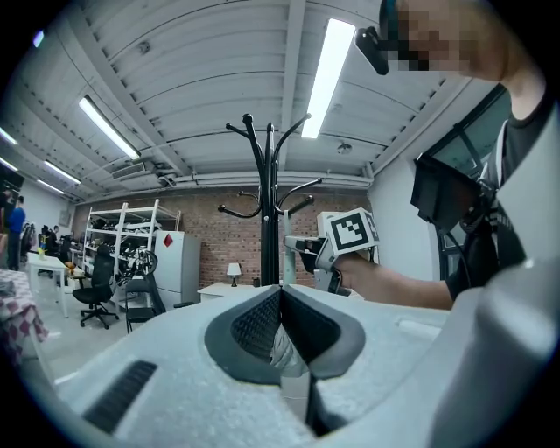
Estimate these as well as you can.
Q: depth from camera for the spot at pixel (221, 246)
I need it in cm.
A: 219.9cm
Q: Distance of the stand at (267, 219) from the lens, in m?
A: 0.356m
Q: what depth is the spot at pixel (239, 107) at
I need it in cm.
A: 125.4cm
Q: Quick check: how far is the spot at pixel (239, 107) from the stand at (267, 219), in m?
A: 1.709m
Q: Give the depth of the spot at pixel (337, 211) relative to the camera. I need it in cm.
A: 241.3cm
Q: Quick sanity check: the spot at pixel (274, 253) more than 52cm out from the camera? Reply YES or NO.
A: NO
